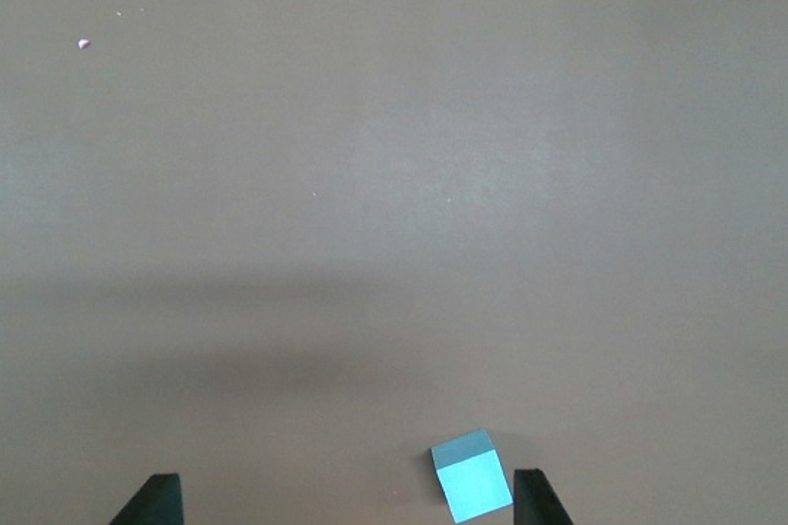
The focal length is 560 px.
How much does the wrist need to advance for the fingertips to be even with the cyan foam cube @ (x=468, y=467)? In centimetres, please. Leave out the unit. 36.2
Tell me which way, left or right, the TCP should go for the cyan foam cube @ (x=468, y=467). right
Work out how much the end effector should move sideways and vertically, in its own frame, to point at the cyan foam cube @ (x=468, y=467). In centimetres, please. right by 9.3, down by 17.2
